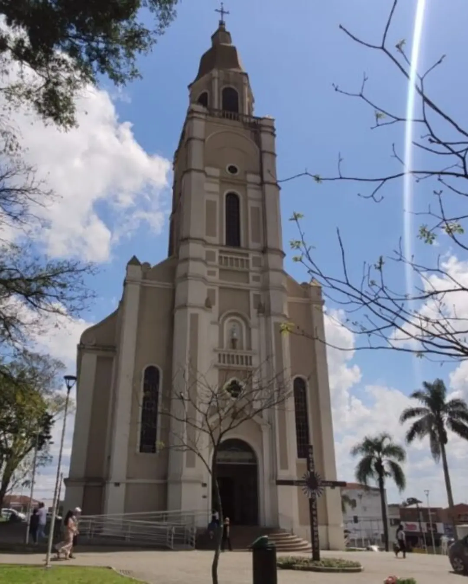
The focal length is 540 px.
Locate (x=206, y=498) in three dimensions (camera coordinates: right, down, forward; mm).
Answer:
(-1105, 8308, 21531)

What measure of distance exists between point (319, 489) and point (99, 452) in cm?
1107

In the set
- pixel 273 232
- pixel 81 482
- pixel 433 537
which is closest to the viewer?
pixel 81 482

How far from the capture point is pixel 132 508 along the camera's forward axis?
838 inches

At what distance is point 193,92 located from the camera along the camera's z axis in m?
33.4

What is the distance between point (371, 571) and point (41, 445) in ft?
83.9

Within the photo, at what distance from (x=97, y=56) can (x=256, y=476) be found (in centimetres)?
1847

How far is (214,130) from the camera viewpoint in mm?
29859

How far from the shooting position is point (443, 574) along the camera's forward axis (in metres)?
13.5

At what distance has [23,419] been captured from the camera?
20.0 meters

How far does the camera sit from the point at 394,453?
36.9m

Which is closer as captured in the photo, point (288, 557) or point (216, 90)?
point (288, 557)

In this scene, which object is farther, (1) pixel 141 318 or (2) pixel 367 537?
(2) pixel 367 537

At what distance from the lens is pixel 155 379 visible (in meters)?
24.0

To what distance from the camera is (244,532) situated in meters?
20.7

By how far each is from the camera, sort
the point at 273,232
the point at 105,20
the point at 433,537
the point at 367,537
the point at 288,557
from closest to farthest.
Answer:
the point at 105,20 → the point at 288,557 → the point at 273,232 → the point at 433,537 → the point at 367,537

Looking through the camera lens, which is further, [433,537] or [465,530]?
[433,537]

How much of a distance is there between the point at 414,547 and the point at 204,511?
36848mm

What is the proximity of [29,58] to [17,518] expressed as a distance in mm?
43045

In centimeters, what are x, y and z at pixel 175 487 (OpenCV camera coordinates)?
(-233, 778, 2127)

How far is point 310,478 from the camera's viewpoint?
646 inches

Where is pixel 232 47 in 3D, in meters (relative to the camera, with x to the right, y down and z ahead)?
(-0.07, -16.18, 35.41)

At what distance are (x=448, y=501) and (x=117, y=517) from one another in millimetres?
20866
